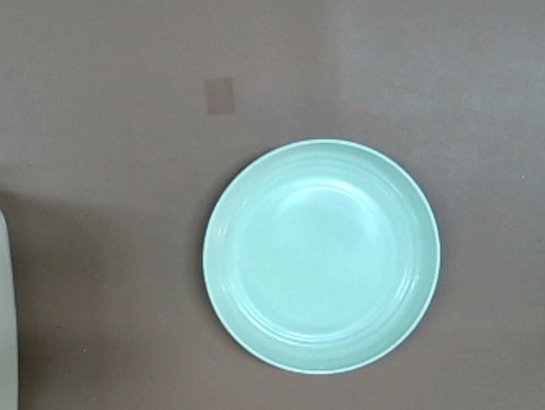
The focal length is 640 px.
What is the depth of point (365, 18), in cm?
52.9
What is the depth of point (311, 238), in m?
0.544
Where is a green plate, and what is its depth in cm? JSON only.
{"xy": [321, 243], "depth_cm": 54.5}
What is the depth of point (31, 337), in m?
0.558
